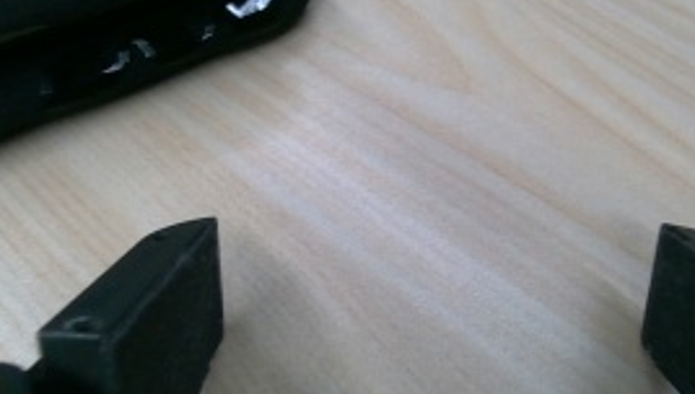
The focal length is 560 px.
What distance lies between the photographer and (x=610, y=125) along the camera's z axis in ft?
0.411

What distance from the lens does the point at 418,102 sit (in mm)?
130

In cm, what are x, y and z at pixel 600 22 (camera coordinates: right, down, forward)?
(6.4, -4.4, 14.0)

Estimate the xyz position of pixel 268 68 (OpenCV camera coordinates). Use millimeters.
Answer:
(-19, -31, 136)

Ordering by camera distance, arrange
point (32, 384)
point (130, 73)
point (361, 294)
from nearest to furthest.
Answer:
point (32, 384) → point (361, 294) → point (130, 73)

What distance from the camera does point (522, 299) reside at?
0.353 ft

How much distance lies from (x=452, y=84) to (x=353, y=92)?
2.3 cm

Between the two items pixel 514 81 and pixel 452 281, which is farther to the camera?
pixel 514 81

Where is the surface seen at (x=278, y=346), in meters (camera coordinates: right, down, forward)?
(-0.013, 0.028, 0.106)

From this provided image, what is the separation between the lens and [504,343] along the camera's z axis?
0.104 m

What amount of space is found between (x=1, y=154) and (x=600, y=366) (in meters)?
0.133

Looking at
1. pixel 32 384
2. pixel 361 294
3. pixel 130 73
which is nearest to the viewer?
pixel 32 384

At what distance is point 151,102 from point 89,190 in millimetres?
25

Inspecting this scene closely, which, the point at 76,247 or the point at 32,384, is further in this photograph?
the point at 76,247

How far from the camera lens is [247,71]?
136mm

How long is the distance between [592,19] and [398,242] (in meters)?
0.080

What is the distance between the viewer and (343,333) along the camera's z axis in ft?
0.349

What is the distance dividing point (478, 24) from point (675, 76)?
49mm

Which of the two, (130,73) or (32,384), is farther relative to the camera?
(130,73)

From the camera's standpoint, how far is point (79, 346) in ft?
0.197

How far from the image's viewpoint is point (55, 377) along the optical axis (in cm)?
6.1

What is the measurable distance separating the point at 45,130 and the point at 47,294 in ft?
0.131

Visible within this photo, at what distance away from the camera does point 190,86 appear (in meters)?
0.135
